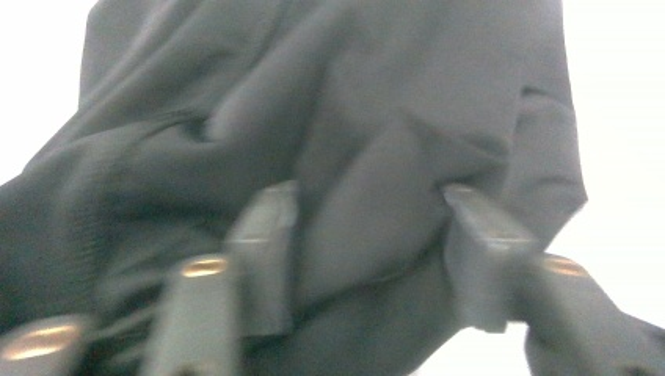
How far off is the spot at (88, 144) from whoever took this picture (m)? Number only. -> 0.096
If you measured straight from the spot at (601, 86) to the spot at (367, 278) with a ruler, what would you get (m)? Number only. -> 0.138
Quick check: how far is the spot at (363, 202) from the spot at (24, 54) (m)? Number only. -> 0.193
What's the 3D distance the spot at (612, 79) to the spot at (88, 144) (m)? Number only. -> 0.207
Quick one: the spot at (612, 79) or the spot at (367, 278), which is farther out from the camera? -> spot at (612, 79)
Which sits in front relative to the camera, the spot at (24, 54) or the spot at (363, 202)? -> spot at (363, 202)
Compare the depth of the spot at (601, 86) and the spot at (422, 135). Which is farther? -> spot at (601, 86)
